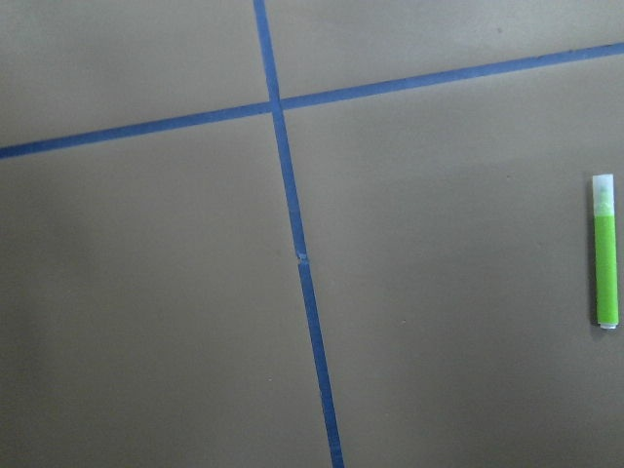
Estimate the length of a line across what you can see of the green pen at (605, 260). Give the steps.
True span ≈ 13.9 cm
Opposite edges: (602, 175), (608, 329)
Span in the image = √((608 - 602)² + (329 - 175)²) = 154 px
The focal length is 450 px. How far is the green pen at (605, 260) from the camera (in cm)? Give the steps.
Depth = focal length · true span / span in the image = 450 · 13.9 / 154 = 40.6 cm
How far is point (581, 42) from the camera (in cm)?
41.8
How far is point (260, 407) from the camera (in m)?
0.404
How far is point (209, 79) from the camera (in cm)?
41.5
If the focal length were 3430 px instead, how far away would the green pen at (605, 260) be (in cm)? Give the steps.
Depth = focal length · true span / span in the image = 3430 · 13.9 / 154 = 309.6 cm
